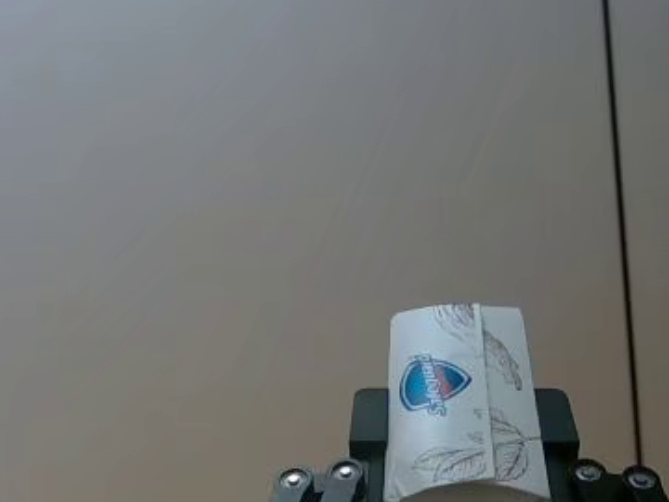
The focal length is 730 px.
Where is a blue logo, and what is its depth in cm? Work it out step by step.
Position in the image: (433, 382)
Edge pixels: (426, 410), (442, 360)
Span in pixels = √((442 − 426)² + (410 − 360)²) = 52 px
Actual span ≈ 1.2 cm
Distance from the camera = focal length × actual span / span in pixels = 730 × 1.2 / 52 = 16.8 cm
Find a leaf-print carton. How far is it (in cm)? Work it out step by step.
Position in the image: (465, 467)
Edge pixels: (388, 435), (539, 439)
Span in pixels = √((539 − 388)² + (439 − 435)²) = 151 px
Actual span ≈ 3.1 cm
Distance from the camera = focal length × actual span / span in pixels = 730 × 3.1 / 151 = 15.0 cm
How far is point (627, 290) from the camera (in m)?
0.432
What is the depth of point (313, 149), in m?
0.429
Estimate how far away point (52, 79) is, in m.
0.430
